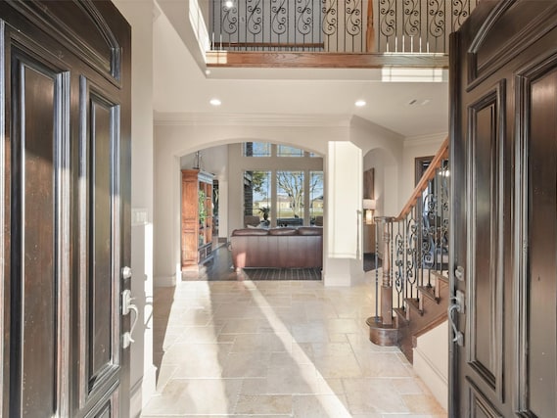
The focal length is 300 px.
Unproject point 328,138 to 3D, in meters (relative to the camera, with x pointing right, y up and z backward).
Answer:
(0.87, 1.22, -5.17)

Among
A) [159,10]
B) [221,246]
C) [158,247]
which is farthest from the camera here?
[221,246]

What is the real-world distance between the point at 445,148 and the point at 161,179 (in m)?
4.54

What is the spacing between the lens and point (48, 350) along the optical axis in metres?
0.85

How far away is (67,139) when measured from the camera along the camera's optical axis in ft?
2.97

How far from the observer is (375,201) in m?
7.51

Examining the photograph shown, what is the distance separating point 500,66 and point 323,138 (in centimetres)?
433

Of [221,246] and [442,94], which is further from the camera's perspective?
[221,246]

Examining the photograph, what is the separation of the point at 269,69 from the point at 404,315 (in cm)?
309

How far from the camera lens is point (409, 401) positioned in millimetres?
2073

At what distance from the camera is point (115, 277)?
1.19 meters

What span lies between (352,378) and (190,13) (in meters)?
3.49

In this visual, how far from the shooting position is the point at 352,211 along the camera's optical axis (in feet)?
17.1

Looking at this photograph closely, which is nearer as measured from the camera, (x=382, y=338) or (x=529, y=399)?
(x=529, y=399)

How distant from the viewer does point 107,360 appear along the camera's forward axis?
1151 millimetres

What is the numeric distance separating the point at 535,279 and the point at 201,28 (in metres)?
3.63

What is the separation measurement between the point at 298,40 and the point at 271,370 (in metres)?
6.21

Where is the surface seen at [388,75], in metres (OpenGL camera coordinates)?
(1.33, 1.61, -3.56)

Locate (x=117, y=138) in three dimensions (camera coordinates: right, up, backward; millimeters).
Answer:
(-623, 275, -1196)

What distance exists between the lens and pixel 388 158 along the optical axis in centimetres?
634

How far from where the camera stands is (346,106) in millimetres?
4528

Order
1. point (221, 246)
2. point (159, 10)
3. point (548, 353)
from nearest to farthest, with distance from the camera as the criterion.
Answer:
1. point (548, 353)
2. point (159, 10)
3. point (221, 246)
